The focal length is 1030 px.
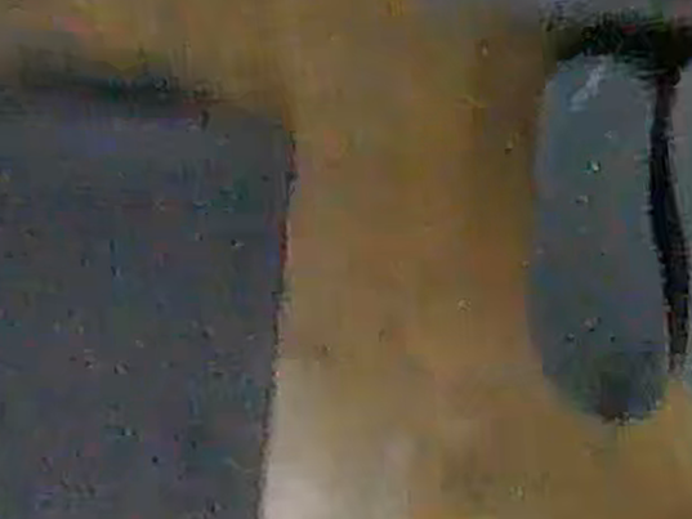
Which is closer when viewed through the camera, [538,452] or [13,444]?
[13,444]

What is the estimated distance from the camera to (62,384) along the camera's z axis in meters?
0.870

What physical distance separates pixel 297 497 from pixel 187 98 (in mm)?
395

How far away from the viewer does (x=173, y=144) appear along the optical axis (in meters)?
0.974

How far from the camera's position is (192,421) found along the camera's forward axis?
3.197 ft

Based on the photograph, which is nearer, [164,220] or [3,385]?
[3,385]

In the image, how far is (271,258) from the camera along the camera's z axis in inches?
38.47

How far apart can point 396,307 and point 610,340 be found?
0.198 meters

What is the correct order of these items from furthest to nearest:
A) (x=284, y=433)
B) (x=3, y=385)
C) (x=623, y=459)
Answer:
(x=284, y=433), (x=623, y=459), (x=3, y=385)

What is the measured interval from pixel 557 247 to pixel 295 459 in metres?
0.330

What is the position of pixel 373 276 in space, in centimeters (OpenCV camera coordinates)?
(2.5, 1.6, 96.0)

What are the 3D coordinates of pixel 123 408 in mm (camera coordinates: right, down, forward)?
(-197, 132, 929)

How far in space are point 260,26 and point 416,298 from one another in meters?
0.283

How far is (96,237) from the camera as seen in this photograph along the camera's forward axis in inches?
36.58

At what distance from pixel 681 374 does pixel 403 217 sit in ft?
0.934

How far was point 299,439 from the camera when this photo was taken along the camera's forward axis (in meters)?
1.004

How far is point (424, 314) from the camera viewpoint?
3.112ft

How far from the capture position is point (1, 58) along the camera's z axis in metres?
0.839

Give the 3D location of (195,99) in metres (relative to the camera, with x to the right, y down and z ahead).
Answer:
(-0.137, -0.146, 0.957)

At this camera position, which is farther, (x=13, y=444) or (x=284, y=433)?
(x=284, y=433)

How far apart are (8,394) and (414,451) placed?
36.6 cm

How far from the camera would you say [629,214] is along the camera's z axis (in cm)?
87.6

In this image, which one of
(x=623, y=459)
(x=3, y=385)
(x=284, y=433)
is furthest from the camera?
(x=284, y=433)
